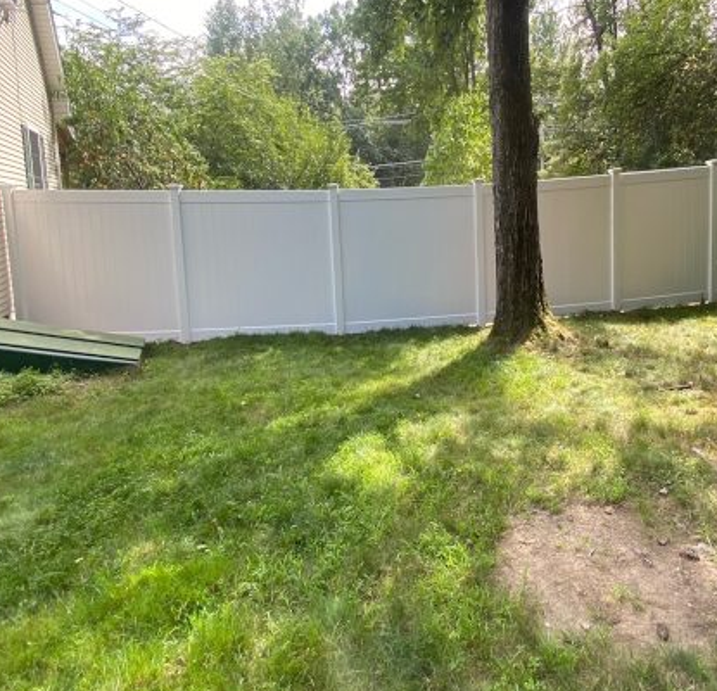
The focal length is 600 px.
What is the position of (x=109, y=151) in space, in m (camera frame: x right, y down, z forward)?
(-5.02, -4.08, 12.73)

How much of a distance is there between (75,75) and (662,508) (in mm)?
13645

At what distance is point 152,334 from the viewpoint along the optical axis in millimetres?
7029

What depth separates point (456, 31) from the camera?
235 inches

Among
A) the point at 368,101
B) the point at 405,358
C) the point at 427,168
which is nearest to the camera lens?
the point at 405,358

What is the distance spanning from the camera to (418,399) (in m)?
4.49

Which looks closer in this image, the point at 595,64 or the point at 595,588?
the point at 595,588

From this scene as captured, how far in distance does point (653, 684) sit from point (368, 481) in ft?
5.49

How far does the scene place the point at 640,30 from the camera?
10.1 meters

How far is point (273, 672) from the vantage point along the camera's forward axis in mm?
2019

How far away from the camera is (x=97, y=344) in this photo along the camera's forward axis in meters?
6.31

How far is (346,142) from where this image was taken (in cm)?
1996

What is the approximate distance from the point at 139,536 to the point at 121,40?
45.4 ft

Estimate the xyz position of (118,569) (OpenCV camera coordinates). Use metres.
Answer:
(-0.93, 0.87, 2.69)

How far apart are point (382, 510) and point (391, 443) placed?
81 centimetres

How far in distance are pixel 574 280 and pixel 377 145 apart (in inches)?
1078

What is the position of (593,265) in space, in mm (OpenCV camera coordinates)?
(3008, -1031, 7164)

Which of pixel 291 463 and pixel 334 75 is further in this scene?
pixel 334 75

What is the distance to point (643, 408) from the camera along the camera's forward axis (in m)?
3.91

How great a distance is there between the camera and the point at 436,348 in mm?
6066

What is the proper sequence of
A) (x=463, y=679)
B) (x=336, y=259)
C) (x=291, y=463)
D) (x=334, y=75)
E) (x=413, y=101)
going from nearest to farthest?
1. (x=463, y=679)
2. (x=291, y=463)
3. (x=336, y=259)
4. (x=413, y=101)
5. (x=334, y=75)

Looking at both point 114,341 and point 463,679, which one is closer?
point 463,679

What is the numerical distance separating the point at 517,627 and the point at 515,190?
424 centimetres
